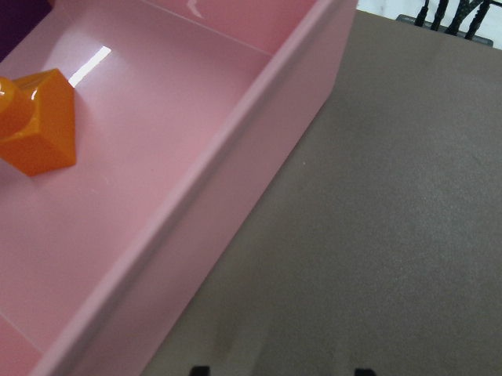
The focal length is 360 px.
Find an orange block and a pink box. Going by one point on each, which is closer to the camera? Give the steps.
Orange block: at (37, 107), depth ≈ 19.8 cm
Pink box: at (199, 93), depth ≈ 23.9 cm
Depths: 19.8 < 23.9
Answer: orange block
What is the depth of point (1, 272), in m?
0.203
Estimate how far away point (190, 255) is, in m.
0.142
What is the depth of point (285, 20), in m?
0.215
